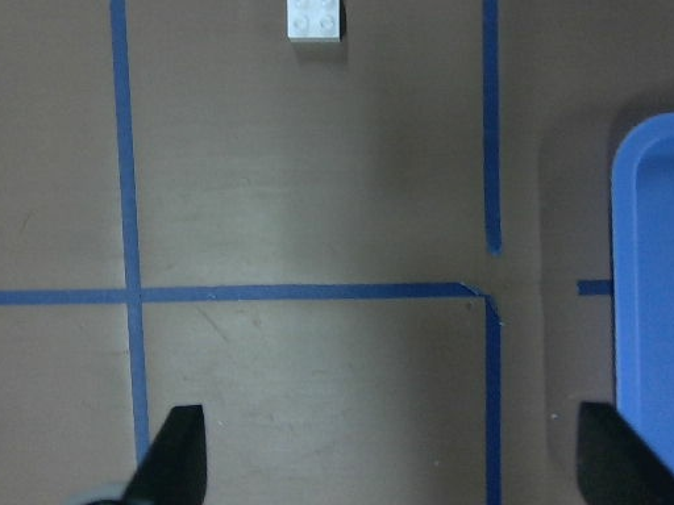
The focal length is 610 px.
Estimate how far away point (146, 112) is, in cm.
40.7
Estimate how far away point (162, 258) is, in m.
0.414
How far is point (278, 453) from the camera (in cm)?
42.3
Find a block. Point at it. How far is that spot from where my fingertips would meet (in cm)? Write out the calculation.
Where the fingertips would meet: pixel (394, 410), depth ≈ 16.0 cm
Block: pixel (317, 12), depth ≈ 37.7 cm
Forward = object depth − fingertip depth = 37.7 − 16.0 = 21.7 cm
Right of the fingertips ≈ -3.0 cm
Down from the fingertips ≈ -16.8 cm
Distance = √(forward² + right² + down²) = √(21.7² + (-3.0)² + (-16.8)²) = 27.6 cm
